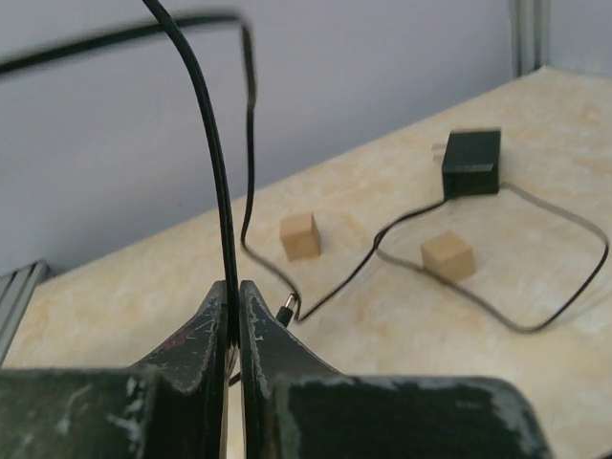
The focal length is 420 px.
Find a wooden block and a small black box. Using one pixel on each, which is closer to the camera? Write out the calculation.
Wooden block: pixel (447, 252), depth ≈ 28.6 cm
Small black box: pixel (472, 145), depth ≈ 37.1 cm
Comparison: 28.6 < 37.1
Closer to the camera: wooden block
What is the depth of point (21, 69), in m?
0.47
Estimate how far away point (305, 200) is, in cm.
46.1
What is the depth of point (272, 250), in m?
0.41
